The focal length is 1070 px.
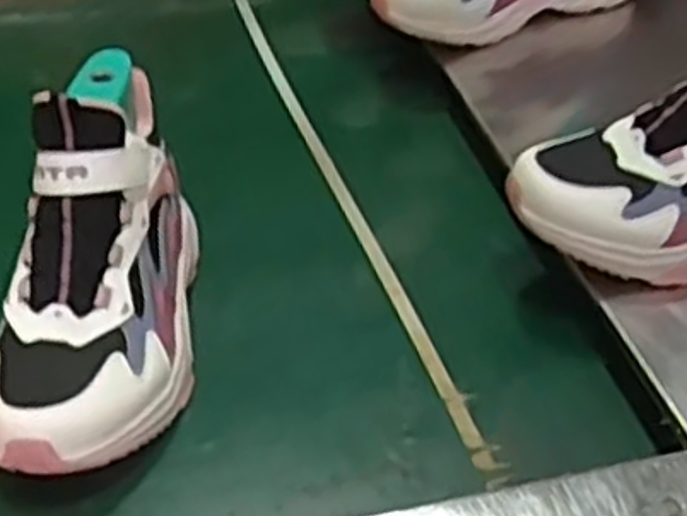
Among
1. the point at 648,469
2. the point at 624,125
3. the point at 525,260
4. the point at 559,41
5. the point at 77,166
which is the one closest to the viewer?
the point at 648,469

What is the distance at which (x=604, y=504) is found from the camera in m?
0.54

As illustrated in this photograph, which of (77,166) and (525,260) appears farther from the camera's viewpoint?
(525,260)

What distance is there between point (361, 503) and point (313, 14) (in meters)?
0.65

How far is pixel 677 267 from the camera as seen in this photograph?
2.201 ft

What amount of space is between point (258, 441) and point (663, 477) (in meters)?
0.23

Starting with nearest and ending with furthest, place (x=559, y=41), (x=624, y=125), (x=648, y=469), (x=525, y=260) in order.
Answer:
(x=648, y=469) < (x=624, y=125) < (x=525, y=260) < (x=559, y=41)

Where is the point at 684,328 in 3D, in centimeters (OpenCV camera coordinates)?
(21.0, 4.4, 65.1)

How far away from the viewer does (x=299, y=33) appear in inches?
43.46

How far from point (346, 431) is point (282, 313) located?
0.376ft

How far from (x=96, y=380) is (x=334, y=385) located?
5.95 inches

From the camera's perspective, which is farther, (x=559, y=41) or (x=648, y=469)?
(x=559, y=41)

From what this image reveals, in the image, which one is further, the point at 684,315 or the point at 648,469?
the point at 684,315

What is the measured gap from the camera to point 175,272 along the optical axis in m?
0.69

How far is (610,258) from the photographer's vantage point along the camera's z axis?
0.68 m

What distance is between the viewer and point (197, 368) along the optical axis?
0.68 meters

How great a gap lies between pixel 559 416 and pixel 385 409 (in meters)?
0.11

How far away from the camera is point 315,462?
2.008 ft

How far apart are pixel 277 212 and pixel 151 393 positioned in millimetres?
249

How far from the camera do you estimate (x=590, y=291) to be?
69.1 centimetres

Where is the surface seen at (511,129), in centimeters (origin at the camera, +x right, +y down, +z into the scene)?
(16.2, -12.3, 102.6)

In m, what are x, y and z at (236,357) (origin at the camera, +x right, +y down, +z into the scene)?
(-0.068, 0.064, 0.683)

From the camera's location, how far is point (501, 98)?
3.302 feet
